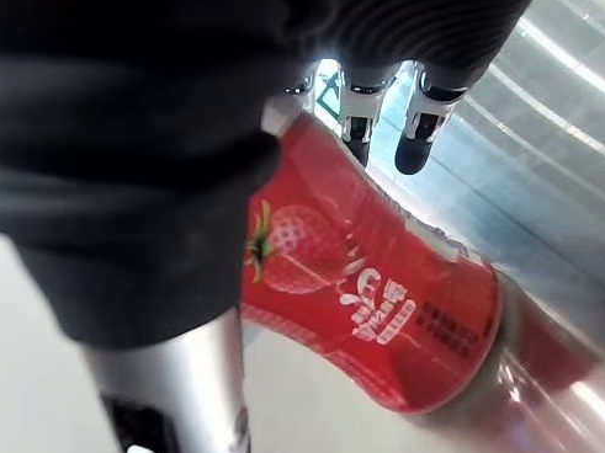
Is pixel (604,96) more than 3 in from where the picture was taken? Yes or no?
Yes
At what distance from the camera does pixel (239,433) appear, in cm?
7.5 cm or so.
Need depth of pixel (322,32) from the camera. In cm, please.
The camera is 6.8 cm from pixel (322,32).
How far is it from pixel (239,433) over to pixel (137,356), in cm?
Straight line: 2.9 cm.
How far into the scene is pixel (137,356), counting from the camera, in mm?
It's about 60 mm away.
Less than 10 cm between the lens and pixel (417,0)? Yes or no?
Yes
